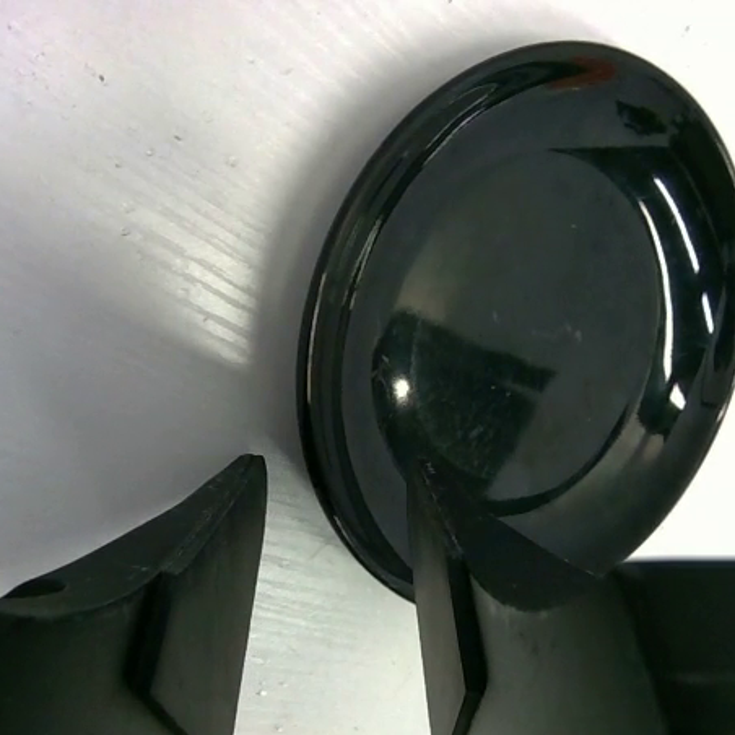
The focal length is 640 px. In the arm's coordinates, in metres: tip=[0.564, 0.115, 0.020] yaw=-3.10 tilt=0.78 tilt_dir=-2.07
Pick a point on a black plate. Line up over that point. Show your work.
Black plate: pixel (550, 278)
Going straight down, the gripper lands at: (331, 466)
Gap right in the picture ≈ 0.068 m
Gap up in the picture ≈ 0.041 m
Picture right, in the arm's axes = (cos(yaw), sin(yaw)) = (cos(-3.10), sin(-3.10)) = (-0.999, -0.042)
Picture up, in the arm's axes = (-sin(yaw), cos(yaw)) = (0.042, -0.999)
Move = gap right · picture right + gap up · picture up = 0.068 · (-0.999, -0.042) + 0.041 · (0.042, -0.999) = (-0.066, -0.044) m
New position = tip + move = (0.564, 0.115) + (-0.066, -0.044) = (0.498, 0.071) m
Distance to move = √((-0.066)² + (-0.044)²) = 0.079 m
Lined up to begin with (within 0.02 m)? 0.079 ≥ 0.02, so no
